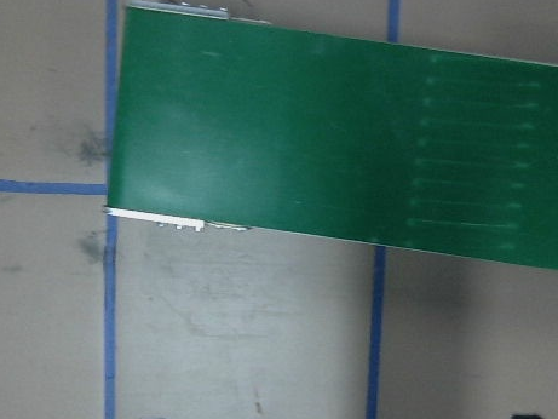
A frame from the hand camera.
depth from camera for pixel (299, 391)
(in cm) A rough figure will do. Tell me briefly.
The distance from the camera to pixel (299, 391) is 51 centimeters.
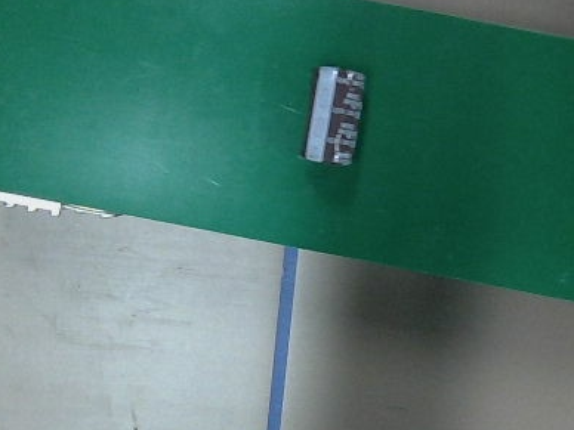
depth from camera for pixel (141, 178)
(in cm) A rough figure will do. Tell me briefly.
The distance from the camera to pixel (141, 178) is 41 centimeters.
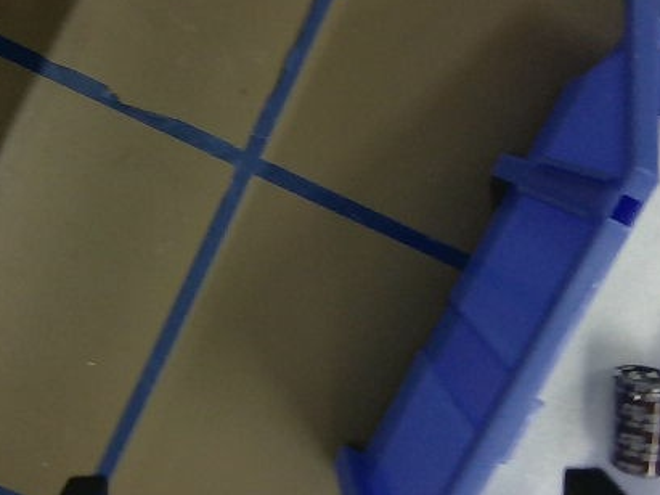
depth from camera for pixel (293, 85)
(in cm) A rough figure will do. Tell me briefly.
The distance from the camera to pixel (293, 85) is 40 centimeters.
